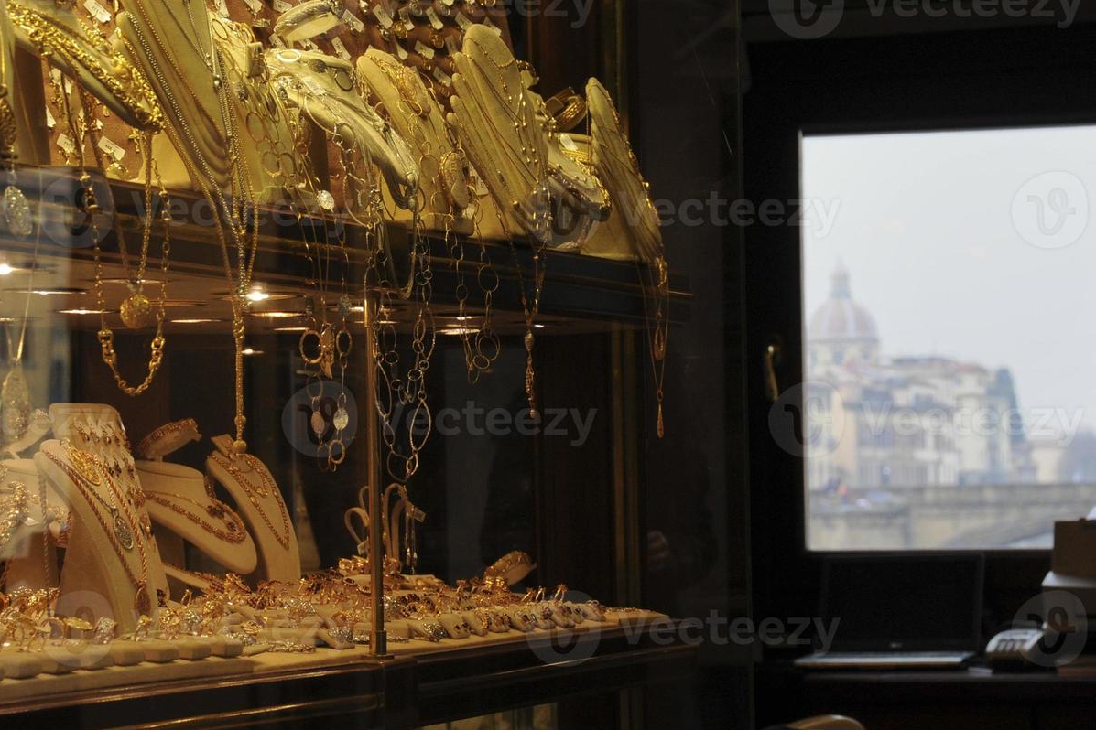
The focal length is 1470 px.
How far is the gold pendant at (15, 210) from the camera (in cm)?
91.3
